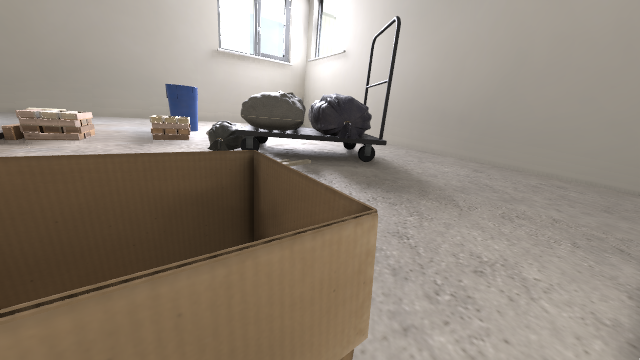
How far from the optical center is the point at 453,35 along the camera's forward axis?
2134 mm

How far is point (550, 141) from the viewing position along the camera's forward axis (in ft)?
5.39

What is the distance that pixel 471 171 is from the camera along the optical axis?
1620 mm

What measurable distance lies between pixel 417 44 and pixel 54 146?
3.07 m

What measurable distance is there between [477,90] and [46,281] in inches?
102.54

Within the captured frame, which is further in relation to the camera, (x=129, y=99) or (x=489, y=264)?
(x=129, y=99)

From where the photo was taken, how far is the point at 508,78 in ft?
5.96

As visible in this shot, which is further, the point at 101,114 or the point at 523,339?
the point at 101,114

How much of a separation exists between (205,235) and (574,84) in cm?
232.8

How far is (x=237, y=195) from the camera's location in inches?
15.83

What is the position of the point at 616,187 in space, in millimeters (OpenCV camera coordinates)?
(1838, 46, 1412)

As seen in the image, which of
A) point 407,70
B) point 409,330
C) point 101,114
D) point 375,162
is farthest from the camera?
point 101,114

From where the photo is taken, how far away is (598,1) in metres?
1.41

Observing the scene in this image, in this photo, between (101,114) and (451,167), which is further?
(101,114)

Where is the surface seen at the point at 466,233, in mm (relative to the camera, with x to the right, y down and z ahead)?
(444, 162, 690)

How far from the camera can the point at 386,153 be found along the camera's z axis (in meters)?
2.10

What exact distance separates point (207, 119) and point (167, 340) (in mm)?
4278

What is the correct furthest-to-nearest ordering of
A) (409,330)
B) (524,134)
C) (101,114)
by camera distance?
(101,114), (524,134), (409,330)

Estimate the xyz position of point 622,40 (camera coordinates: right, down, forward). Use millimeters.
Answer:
(1791, -826, 1349)

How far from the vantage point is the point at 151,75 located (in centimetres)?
328.8

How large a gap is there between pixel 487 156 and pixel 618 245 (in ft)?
4.76

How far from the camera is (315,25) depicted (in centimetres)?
414.6

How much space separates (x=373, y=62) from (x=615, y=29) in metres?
2.04
